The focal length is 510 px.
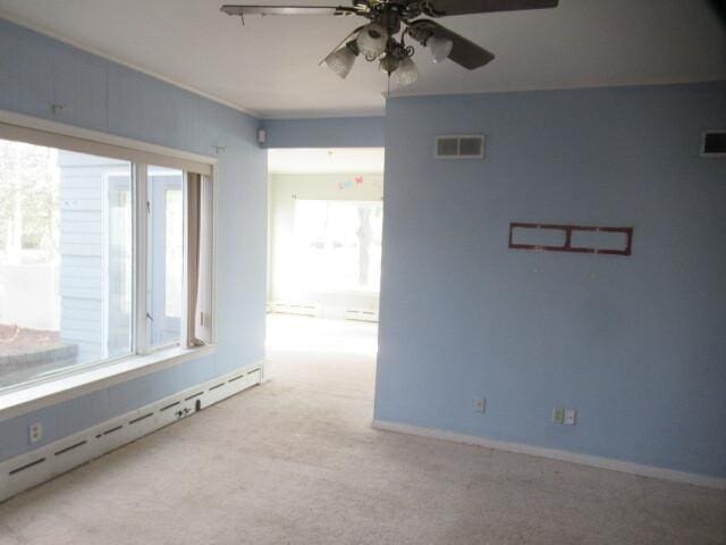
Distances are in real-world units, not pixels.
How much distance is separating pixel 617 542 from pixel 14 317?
3.65 metres

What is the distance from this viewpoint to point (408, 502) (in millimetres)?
2916

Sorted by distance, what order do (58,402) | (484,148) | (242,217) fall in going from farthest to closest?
(242,217) > (484,148) > (58,402)

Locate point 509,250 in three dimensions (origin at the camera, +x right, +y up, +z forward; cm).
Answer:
(102, 15, 357)

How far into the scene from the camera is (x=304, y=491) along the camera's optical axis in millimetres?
3000

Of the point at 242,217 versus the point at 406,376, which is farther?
the point at 242,217

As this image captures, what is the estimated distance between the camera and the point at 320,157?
21.5 feet

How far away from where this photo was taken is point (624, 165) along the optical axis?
10.8 feet

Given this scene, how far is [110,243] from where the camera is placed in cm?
370

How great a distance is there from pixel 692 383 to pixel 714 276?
2.23 ft

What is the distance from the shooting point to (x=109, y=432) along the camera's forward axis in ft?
11.0

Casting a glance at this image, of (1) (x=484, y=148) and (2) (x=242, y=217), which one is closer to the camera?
(1) (x=484, y=148)

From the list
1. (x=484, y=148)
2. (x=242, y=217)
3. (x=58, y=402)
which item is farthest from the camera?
(x=242, y=217)

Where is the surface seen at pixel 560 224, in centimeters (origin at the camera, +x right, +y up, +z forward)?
(133, 32, 344)

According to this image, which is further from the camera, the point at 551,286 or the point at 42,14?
the point at 551,286

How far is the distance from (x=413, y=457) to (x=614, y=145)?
8.02 feet

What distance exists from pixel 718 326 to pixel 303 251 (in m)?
6.50

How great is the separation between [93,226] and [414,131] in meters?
2.39

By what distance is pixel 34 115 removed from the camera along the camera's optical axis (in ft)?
9.02

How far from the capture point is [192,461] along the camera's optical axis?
3.30 metres

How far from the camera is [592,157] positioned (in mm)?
3352

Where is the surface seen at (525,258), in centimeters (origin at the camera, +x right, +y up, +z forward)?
(112, 10, 354)

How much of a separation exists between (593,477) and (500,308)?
4.01 feet
